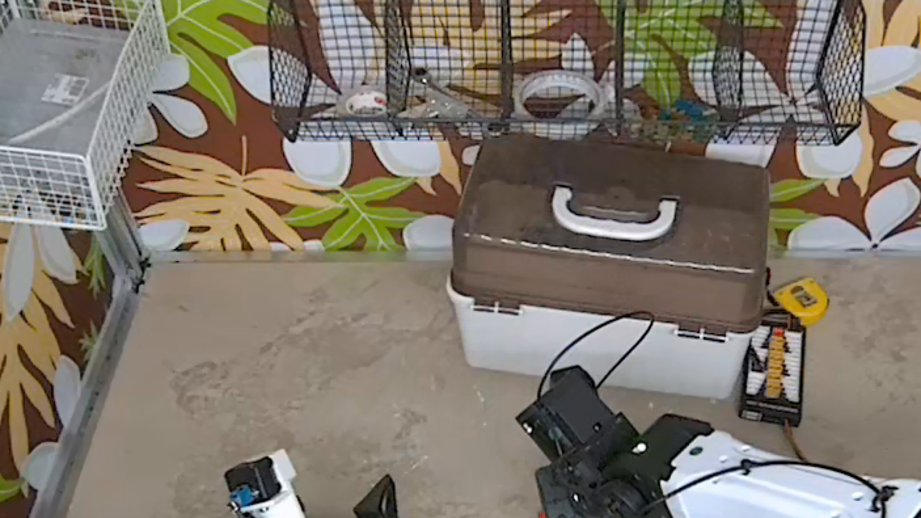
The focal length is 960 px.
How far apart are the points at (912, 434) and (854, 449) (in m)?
0.073
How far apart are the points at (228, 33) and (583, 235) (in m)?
0.441
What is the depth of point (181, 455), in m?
1.048
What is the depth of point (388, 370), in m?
1.119
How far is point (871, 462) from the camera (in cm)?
103.8
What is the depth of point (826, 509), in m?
0.578
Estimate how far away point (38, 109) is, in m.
0.865
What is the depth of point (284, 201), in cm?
119.9
